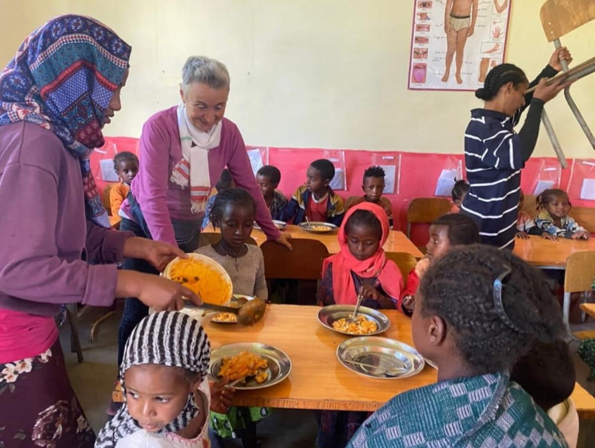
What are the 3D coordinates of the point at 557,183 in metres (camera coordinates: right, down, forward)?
(2.60, -0.40, 4.72)

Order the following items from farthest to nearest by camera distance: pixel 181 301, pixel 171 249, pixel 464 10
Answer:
pixel 464 10, pixel 171 249, pixel 181 301

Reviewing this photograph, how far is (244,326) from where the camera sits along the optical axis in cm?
192

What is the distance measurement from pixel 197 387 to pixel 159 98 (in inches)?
155

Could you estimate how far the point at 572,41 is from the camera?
437cm

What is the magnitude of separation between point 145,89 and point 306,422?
352 centimetres

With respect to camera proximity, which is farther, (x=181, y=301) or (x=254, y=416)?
(x=254, y=416)

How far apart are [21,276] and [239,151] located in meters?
1.74

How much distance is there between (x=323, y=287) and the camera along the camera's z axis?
2.72 metres

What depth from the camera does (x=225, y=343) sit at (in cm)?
178

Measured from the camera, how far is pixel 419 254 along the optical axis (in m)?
3.32

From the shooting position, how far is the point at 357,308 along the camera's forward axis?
2.07 metres

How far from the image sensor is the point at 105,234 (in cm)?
166

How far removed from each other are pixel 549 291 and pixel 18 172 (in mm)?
1249

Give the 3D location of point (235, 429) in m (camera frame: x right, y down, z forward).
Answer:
(-0.30, 1.01, 2.30)

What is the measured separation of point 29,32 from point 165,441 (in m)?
4.75

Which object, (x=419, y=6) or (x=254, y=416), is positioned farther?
(x=419, y=6)

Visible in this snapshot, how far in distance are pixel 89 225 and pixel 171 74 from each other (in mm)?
3419

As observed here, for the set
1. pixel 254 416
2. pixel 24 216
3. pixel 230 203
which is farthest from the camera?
pixel 230 203

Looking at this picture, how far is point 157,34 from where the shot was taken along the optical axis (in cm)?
455

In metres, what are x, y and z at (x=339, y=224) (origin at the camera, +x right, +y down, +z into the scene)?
(0.40, 0.00, 4.46)

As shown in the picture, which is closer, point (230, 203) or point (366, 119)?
point (230, 203)

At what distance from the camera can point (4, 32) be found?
435 cm
